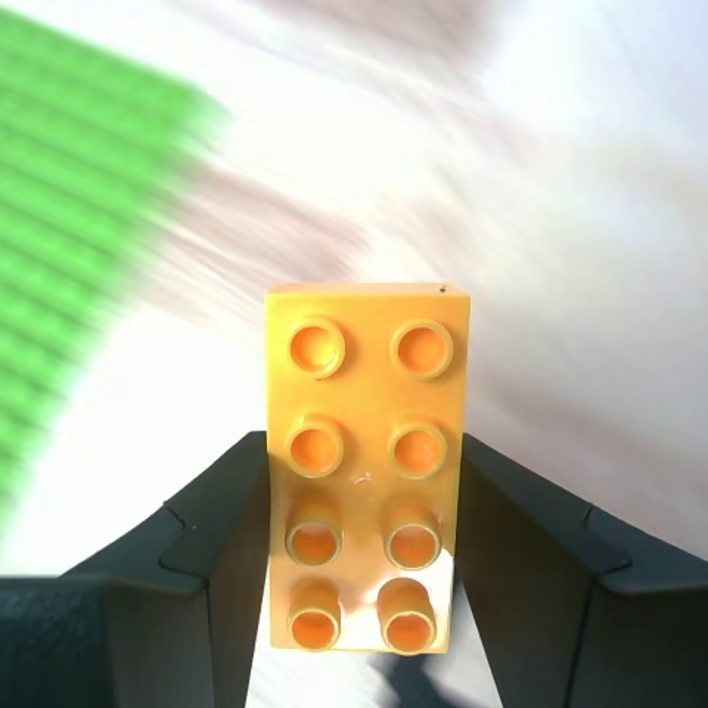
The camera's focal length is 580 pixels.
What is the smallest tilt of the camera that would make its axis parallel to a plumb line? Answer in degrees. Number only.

6

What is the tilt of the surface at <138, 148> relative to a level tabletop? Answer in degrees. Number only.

1

